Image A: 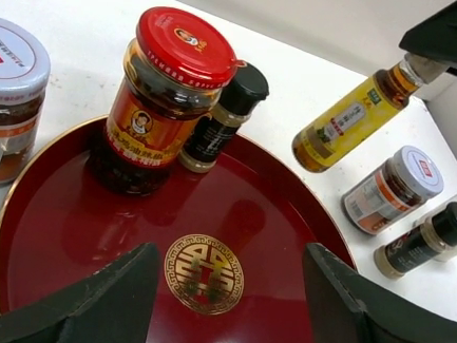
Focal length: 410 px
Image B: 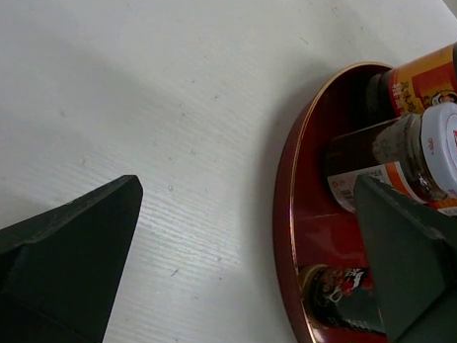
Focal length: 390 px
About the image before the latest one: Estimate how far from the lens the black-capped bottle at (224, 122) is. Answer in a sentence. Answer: The image puts the black-capped bottle at (224, 122) at a depth of 337 millimeters.
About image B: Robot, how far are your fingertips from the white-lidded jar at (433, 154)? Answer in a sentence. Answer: The straight-line distance between the gripper tips and the white-lidded jar at (433, 154) is 131 millimeters.
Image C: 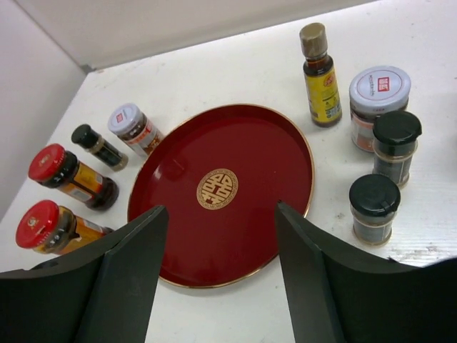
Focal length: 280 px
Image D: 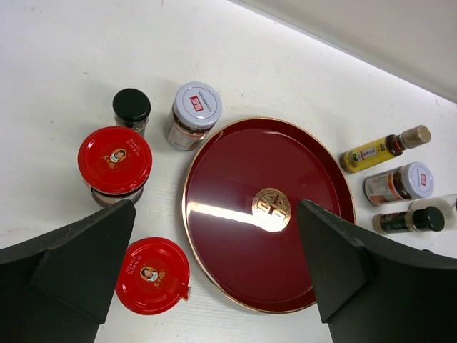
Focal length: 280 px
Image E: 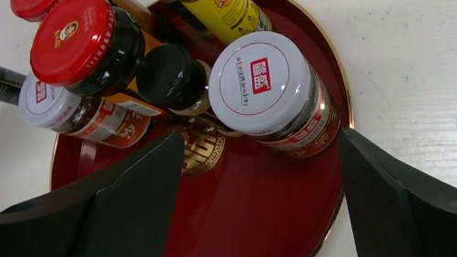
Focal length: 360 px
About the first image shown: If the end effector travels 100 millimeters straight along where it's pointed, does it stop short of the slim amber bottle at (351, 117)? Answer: Yes
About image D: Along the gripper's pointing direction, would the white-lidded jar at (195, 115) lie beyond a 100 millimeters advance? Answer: Yes
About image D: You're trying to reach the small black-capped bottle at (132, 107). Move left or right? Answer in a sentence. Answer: The small black-capped bottle at (132, 107) lies to the gripper's left.
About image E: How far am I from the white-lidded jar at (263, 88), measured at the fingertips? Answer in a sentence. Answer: The distance from the fingertips to the white-lidded jar at (263, 88) is 56 millimeters.
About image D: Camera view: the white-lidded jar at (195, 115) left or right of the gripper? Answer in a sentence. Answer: The white-lidded jar at (195, 115) is positioned to the gripper's left.
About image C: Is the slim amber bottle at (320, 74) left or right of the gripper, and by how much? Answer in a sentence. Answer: The side offset from the fingertips to the slim amber bottle at (320, 74) works out to 117 millimeters to the right.
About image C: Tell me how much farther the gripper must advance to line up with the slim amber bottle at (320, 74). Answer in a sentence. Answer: Ignoring sideways offset, the slim amber bottle at (320, 74) is ahead of the fingertips along the gripper's axis by 229 millimeters.
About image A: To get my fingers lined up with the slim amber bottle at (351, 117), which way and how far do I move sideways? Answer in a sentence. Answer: The lateral offset of the slim amber bottle at (351, 117) from the gripper fingertips is 93 millimeters to the right.
